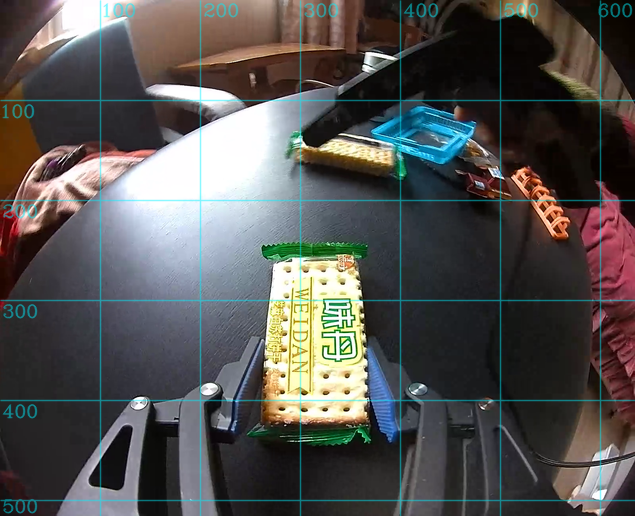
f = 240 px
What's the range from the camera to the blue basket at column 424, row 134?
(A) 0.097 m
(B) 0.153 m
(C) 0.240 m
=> (C)
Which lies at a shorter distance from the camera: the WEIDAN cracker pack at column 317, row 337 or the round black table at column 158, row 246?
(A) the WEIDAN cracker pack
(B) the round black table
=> (A)
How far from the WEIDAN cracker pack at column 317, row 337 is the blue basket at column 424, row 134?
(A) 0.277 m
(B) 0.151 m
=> (A)
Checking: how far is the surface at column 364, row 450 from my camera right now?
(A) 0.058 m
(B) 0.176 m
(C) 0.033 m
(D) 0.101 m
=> (D)
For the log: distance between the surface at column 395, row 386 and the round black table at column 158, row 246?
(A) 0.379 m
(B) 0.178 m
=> (B)
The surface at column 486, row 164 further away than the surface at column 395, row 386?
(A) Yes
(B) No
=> (A)
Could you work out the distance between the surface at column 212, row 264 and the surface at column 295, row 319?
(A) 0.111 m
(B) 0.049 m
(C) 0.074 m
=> (C)
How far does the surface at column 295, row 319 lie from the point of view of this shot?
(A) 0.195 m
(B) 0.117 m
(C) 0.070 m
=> (B)
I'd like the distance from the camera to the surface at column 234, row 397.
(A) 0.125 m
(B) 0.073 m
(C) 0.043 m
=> (B)
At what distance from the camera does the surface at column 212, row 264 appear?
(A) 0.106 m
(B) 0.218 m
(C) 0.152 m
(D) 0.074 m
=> (C)
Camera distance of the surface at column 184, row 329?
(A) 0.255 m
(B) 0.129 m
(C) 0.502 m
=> (B)
